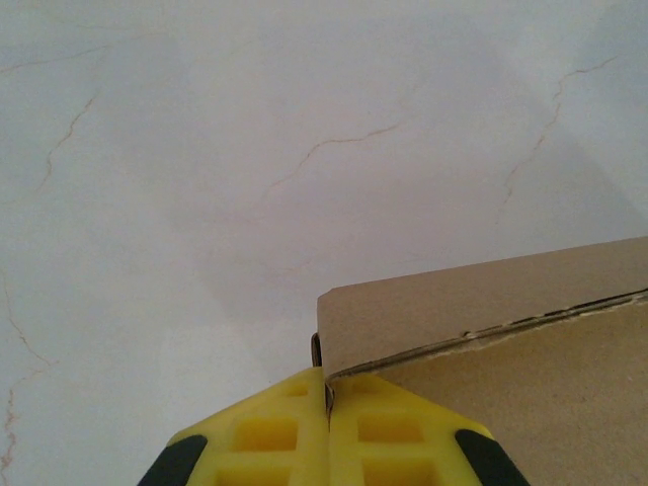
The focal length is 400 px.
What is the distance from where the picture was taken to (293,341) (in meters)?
0.262

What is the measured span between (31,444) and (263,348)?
0.481ft

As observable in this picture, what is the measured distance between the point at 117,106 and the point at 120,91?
0.062 ft

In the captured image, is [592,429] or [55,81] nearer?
[592,429]

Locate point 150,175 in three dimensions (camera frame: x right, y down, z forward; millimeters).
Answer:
(-140, -54, 319)

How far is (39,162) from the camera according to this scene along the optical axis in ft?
1.068

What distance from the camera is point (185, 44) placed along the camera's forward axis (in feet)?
1.265

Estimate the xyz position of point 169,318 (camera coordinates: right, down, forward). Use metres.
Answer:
(-0.105, 0.051, 0.269)

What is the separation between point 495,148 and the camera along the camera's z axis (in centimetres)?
33.0

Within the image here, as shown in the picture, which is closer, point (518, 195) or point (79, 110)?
point (518, 195)

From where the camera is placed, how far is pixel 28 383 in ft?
0.823

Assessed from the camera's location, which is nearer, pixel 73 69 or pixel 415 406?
pixel 415 406

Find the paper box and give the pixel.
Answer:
[506,335]

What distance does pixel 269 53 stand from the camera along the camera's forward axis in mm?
380

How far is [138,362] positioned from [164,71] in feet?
0.871

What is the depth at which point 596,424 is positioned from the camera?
21.1 centimetres

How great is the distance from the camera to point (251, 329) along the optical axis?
0.265 metres

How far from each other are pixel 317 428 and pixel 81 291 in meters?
0.271
